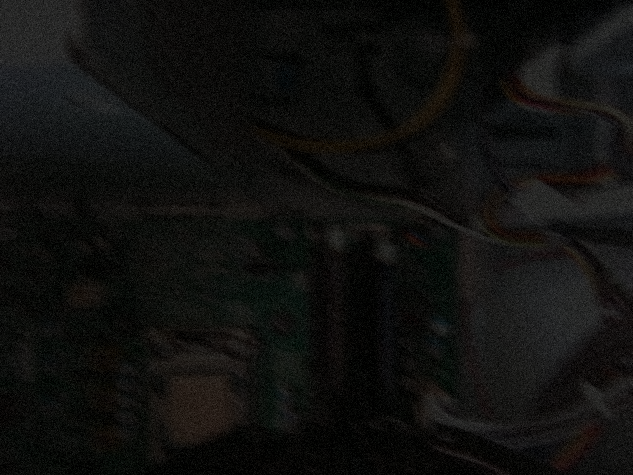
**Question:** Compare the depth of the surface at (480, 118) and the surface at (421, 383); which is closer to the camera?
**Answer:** surface at (480, 118)

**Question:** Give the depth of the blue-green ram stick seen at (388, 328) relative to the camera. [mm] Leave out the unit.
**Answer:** 156

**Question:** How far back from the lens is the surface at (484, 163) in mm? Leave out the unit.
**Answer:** 191

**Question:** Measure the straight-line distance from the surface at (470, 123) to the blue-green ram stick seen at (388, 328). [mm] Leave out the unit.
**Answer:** 110

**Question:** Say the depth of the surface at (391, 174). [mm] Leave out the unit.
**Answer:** 195

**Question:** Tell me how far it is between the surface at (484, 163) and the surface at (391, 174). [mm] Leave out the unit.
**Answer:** 45

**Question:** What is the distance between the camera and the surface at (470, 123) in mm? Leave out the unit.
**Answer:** 192

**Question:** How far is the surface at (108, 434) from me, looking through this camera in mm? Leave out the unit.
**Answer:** 178

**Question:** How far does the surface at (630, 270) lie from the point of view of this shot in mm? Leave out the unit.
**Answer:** 197

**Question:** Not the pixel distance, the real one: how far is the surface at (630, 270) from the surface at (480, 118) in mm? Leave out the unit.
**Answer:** 135

